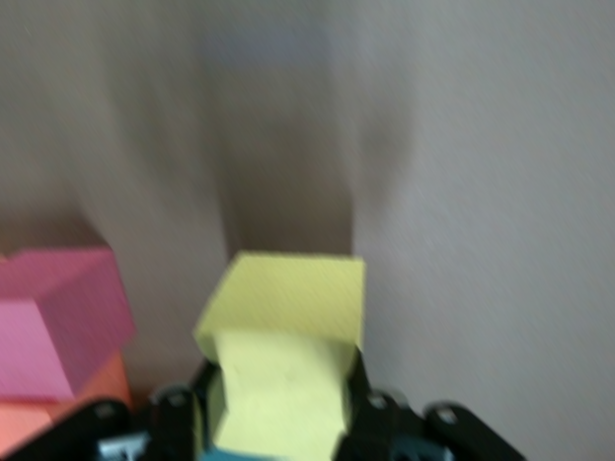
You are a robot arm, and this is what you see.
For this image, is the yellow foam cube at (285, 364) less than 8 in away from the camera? Yes
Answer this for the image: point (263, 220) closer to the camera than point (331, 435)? No
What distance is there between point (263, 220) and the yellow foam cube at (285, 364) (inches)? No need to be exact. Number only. 4
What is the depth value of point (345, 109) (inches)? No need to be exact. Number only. 7
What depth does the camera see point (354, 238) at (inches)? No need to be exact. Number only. 8
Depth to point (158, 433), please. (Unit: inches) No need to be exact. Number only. 4
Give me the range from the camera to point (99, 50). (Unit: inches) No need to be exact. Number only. 7
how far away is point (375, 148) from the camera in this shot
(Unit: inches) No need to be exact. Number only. 7
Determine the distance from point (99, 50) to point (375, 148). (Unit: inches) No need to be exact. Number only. 6
